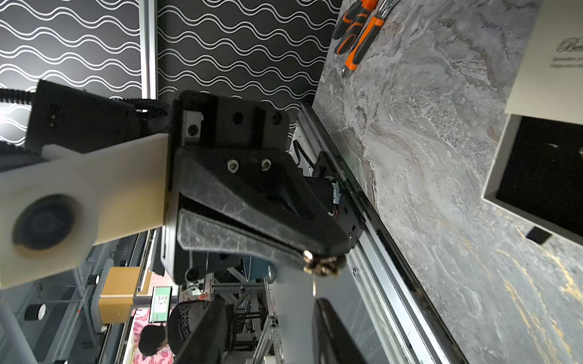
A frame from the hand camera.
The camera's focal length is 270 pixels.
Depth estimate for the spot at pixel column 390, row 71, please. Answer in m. about 0.396 metres
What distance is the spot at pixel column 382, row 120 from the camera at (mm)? about 410 millimetres
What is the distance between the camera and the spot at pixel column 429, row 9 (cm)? about 33.0 centimetres
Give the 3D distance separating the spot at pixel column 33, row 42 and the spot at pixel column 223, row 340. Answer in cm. about 72.8 centimetres
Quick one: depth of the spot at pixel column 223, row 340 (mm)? about 95 millimetres
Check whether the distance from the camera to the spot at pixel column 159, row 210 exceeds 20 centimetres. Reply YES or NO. NO
